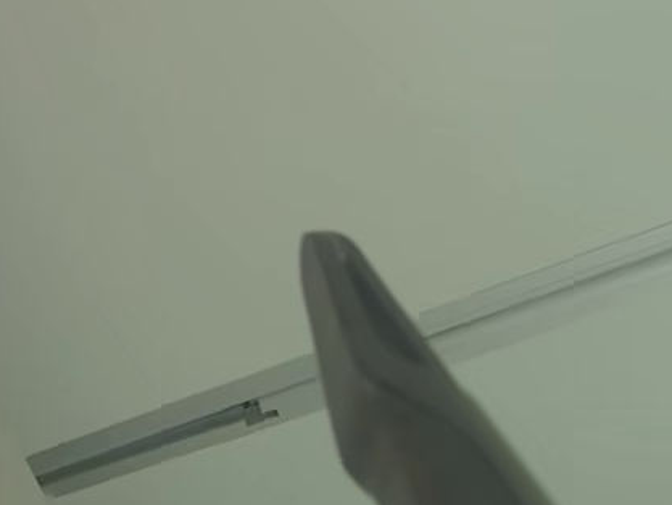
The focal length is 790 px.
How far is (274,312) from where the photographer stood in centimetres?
77.7

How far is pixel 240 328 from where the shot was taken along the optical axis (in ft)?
2.544

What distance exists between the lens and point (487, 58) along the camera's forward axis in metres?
0.720

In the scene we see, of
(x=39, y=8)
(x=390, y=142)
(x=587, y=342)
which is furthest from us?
(x=587, y=342)

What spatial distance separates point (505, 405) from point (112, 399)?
1.313 feet

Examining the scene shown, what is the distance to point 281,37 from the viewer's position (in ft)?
2.212

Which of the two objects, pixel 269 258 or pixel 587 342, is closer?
pixel 269 258

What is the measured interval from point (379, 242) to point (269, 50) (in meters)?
0.210

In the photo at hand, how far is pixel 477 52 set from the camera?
0.716m

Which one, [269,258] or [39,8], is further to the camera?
[269,258]

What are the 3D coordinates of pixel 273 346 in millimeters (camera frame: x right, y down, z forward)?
(-63, 92, 791)

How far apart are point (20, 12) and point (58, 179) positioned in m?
0.151

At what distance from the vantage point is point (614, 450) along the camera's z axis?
92.3cm

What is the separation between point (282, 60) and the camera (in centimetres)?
68.3

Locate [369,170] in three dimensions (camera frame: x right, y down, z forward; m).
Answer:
(0.029, -0.075, 0.741)

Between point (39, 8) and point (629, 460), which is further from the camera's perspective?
point (629, 460)

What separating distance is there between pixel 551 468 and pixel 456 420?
0.886 meters

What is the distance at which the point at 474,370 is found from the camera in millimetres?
850

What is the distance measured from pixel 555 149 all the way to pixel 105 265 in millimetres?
424

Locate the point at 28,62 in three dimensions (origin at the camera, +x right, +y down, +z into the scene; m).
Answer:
(-0.259, -0.162, 0.631)

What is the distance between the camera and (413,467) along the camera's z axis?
0.077 meters

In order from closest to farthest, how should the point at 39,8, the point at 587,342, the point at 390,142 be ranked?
the point at 39,8
the point at 390,142
the point at 587,342

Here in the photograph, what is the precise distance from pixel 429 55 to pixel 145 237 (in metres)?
0.299
